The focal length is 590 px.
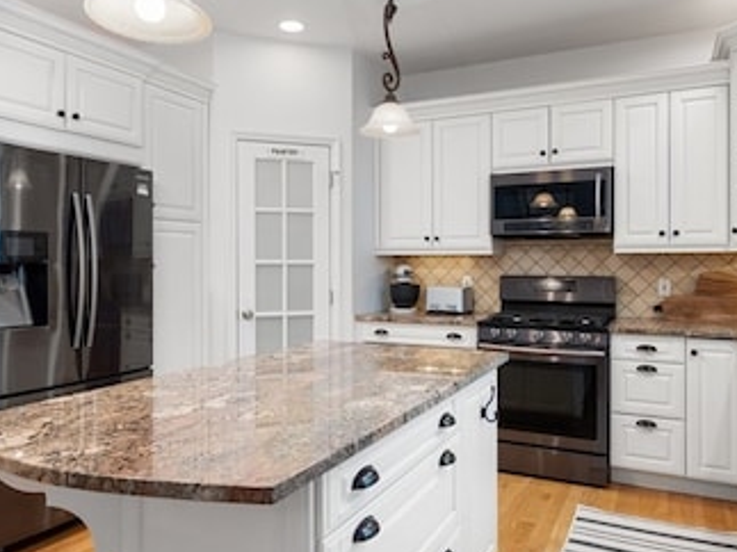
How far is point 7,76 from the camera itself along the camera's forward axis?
2643 millimetres

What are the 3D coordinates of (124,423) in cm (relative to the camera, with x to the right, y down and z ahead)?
(-55, 33, 135)

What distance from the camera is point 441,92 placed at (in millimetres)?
4545

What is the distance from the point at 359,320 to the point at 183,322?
1.15m

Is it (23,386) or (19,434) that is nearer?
(19,434)

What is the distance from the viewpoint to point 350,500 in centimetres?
126

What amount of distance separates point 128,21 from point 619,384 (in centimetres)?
302

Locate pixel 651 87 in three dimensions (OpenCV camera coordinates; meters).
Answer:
(1.71, -1.14, 3.46)

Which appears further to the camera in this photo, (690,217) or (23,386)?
(690,217)

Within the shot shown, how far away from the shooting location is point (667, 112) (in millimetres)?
3437

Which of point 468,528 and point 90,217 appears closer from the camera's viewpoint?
point 468,528

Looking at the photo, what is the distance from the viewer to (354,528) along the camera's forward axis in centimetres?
128

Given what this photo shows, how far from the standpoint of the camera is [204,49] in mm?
3795

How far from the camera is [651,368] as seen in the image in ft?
10.6

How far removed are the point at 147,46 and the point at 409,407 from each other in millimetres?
3443

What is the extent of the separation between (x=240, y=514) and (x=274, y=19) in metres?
3.14

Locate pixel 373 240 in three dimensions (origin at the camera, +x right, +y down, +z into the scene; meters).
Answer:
(0.05, -0.26, 4.31)

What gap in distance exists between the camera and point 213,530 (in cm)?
124

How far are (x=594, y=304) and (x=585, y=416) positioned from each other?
85 centimetres

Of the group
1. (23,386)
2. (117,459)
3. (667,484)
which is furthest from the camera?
(667,484)

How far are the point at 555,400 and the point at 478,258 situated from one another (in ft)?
4.22

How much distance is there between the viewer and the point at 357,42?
3.89 m

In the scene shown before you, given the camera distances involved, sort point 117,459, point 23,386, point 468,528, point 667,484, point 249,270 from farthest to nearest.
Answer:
point 249,270 → point 667,484 → point 23,386 → point 468,528 → point 117,459
